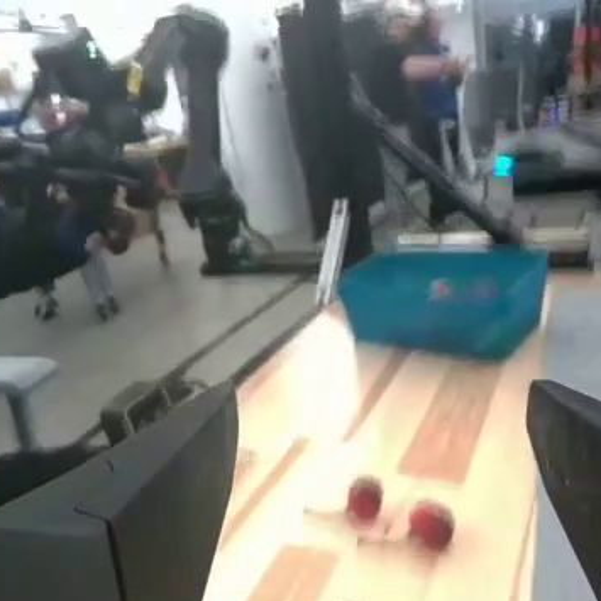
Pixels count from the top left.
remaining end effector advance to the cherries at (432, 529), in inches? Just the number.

5.5

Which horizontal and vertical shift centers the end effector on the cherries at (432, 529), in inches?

1.7 right, 6.3 down

